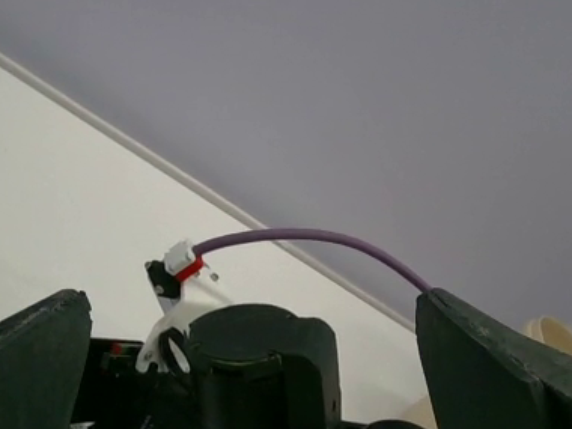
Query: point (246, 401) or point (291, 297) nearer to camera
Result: point (246, 401)
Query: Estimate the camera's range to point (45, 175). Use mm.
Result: 636 mm
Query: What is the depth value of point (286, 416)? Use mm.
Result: 266 mm
